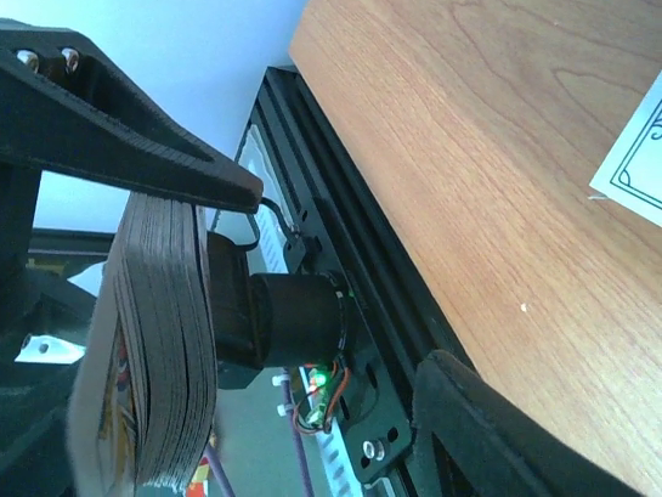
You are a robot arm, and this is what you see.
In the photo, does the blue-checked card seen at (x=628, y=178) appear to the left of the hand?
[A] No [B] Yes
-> [A] No
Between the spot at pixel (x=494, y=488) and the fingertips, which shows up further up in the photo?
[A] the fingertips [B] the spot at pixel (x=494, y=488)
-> [A] the fingertips
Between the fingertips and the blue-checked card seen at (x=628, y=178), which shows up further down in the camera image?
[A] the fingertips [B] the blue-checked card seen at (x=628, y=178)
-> [A] the fingertips
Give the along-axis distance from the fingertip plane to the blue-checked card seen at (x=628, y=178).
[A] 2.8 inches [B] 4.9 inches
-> [A] 2.8 inches
